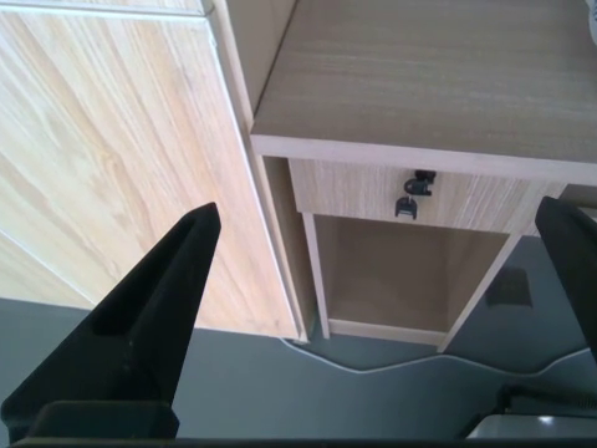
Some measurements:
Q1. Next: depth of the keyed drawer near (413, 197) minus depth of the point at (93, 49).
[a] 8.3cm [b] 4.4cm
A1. a

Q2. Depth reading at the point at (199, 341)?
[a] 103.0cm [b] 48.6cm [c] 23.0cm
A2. a

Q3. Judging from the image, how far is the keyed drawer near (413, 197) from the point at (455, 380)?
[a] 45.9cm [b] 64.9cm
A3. b

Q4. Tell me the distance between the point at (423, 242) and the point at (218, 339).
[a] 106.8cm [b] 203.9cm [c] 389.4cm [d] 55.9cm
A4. d

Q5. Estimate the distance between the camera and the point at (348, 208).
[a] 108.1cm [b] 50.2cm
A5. b

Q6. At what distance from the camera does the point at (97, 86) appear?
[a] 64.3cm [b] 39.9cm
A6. b

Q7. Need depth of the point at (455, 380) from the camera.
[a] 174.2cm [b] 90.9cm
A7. b

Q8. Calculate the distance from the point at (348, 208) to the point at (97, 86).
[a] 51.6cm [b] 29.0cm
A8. b

